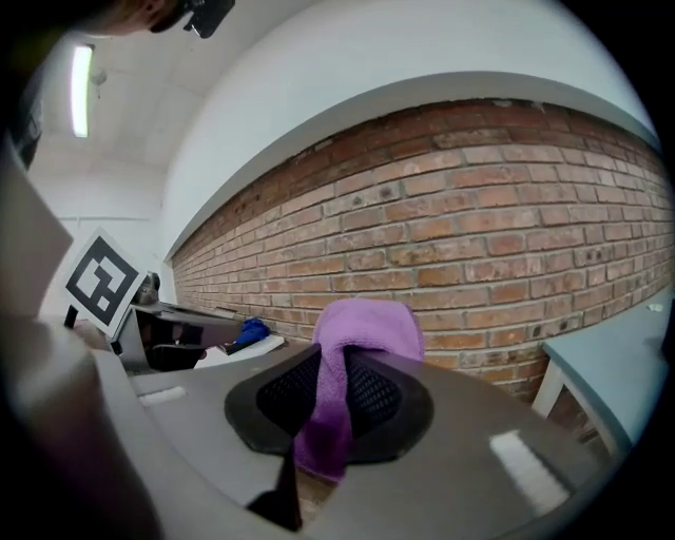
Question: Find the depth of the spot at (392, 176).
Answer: Approximately 14.9 inches.

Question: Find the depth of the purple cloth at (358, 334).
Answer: Approximately 3.7 inches.

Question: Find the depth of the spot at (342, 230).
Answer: Approximately 18.0 inches.

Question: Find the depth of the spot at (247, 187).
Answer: Approximately 26.4 inches.

